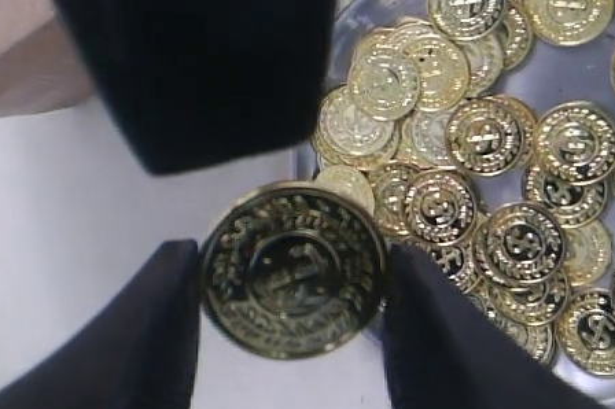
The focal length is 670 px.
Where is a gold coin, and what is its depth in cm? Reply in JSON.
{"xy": [293, 272], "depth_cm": 12.0}
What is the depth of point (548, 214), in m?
0.289
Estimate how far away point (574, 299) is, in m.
0.288
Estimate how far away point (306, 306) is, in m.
0.121
